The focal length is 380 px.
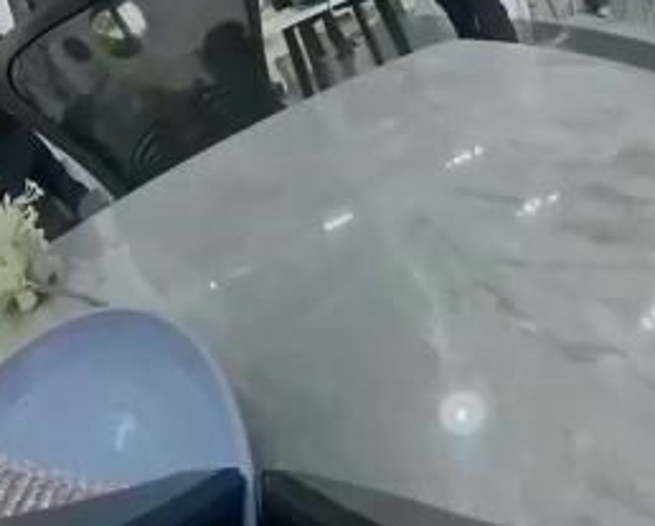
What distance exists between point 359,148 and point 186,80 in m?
0.549

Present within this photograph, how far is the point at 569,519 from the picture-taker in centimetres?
8.4

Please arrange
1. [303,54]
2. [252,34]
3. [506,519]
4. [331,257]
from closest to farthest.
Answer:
[506,519] → [331,257] → [252,34] → [303,54]

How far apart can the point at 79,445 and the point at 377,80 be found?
1.337ft

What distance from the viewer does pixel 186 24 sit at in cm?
60.6

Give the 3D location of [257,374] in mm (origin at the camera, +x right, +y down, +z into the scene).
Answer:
(-29, 48, 159)

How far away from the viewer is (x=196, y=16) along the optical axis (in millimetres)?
610

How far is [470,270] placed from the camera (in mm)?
161

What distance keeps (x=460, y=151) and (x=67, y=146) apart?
2.191 ft

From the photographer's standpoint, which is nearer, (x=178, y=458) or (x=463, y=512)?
(x=463, y=512)

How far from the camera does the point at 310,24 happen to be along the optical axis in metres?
1.333

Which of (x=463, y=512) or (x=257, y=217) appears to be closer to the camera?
(x=463, y=512)

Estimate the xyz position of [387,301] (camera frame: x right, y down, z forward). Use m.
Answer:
(0.026, 0.016, 0.166)

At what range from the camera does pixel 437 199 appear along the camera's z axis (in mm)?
205

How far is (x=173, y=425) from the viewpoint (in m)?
0.137

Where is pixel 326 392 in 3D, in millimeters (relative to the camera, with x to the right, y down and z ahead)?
(0, 49, 141)

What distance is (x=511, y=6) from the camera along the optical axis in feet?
8.158

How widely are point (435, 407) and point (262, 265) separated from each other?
0.129 meters

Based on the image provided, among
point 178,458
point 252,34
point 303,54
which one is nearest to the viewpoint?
point 178,458

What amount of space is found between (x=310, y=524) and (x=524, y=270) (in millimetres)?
124

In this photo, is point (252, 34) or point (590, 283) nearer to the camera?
point (590, 283)

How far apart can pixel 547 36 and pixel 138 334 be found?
10.361ft

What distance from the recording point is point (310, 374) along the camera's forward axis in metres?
0.150
